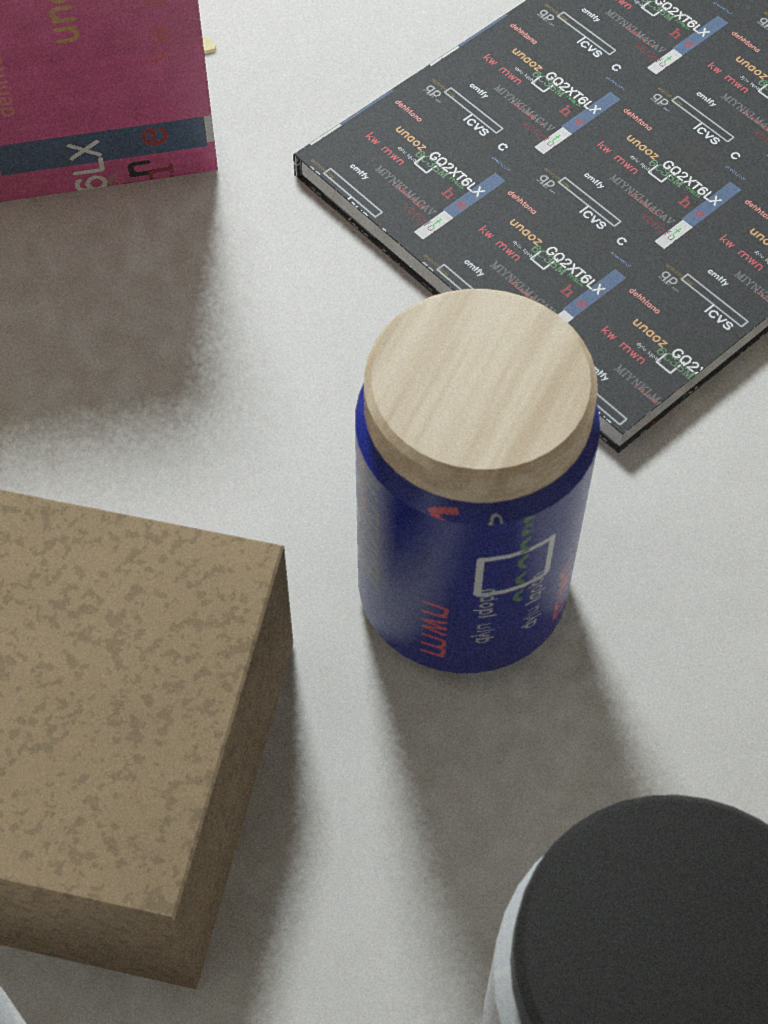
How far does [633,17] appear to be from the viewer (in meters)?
0.66

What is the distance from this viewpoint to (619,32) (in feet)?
2.17

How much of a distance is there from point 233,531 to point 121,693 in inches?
4.34

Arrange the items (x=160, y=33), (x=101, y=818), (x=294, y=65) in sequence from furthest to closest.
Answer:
(x=294, y=65)
(x=160, y=33)
(x=101, y=818)

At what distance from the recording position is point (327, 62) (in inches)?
26.32

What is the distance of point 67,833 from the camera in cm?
43.9

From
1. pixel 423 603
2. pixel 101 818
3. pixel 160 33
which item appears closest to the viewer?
pixel 101 818

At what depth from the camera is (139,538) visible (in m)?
0.48

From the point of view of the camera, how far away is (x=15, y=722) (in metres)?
0.46

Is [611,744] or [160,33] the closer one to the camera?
[611,744]

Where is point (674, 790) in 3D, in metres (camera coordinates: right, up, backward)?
(0.087, -0.084, -0.513)

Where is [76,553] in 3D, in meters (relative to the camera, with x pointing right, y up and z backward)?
(-0.087, -0.012, -0.481)

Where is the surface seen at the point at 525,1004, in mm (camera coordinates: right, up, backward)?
(29, -100, -346)

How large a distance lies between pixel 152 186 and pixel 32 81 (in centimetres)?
6.7

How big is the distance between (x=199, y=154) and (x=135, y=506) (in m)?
0.15

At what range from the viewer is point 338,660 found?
1.754 ft

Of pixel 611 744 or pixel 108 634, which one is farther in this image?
pixel 611 744

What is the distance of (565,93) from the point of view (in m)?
0.64

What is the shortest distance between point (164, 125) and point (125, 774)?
0.873 feet

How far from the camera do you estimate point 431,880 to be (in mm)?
498

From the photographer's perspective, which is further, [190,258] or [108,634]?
[190,258]

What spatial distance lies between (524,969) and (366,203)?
0.34m

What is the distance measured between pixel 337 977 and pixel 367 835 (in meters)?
0.04
